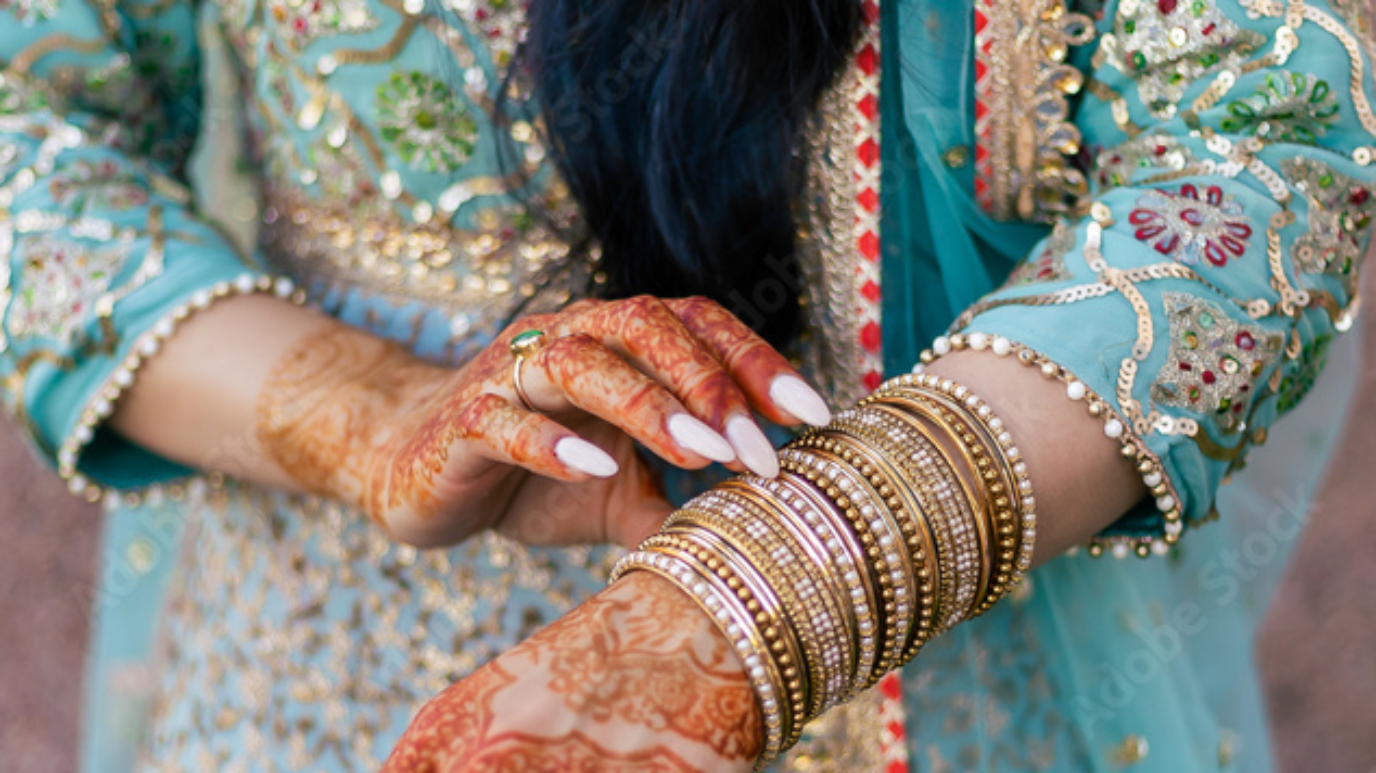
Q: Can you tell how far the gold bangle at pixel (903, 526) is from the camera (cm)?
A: 56.4 centimeters
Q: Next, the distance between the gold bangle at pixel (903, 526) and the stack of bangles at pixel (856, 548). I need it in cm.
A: 1.8 centimeters
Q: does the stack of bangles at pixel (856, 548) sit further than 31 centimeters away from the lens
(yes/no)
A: yes
